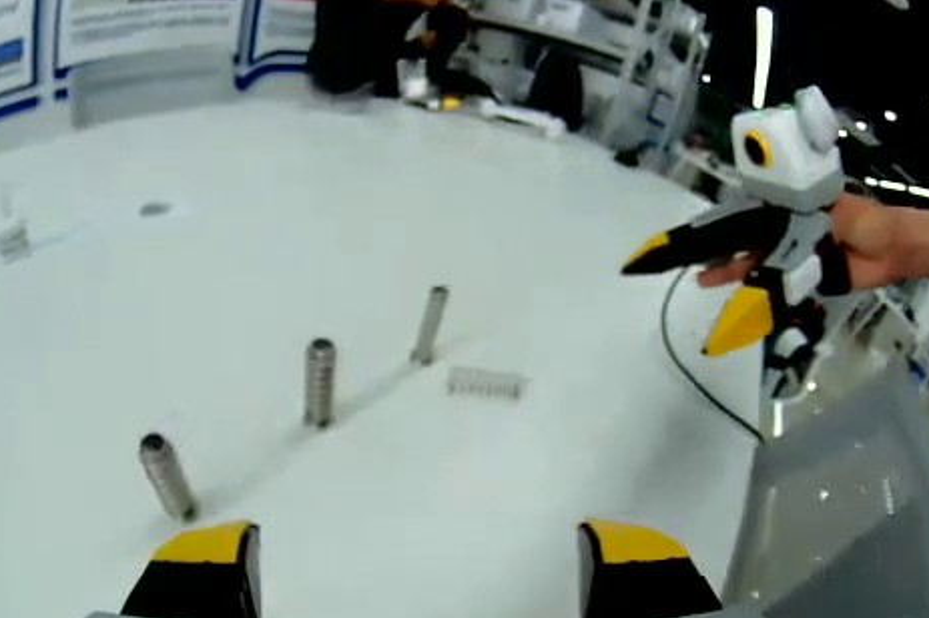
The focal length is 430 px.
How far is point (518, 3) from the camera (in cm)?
204.2
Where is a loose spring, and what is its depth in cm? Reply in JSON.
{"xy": [486, 380], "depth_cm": 28.4}
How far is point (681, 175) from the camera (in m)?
4.59
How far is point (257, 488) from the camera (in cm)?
19.3
